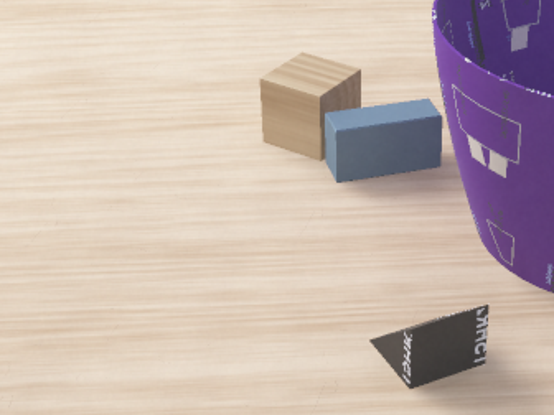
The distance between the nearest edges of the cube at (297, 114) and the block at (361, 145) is 5 millimetres.
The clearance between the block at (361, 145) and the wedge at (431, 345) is 148 millimetres.
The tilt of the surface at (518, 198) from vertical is 13 deg.
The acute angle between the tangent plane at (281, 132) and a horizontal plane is 90 deg.
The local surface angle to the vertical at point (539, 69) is 14 deg.
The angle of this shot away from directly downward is 58 deg.
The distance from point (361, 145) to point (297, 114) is 53 millimetres.
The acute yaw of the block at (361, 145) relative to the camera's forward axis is 78 deg.
